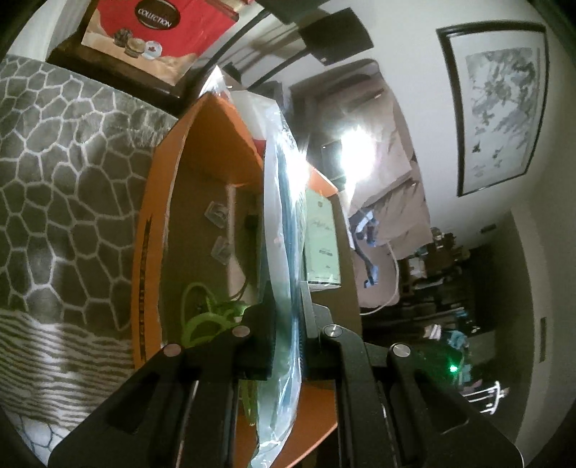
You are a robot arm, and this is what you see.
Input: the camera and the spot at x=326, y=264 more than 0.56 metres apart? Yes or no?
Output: no
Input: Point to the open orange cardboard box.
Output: x=151, y=223
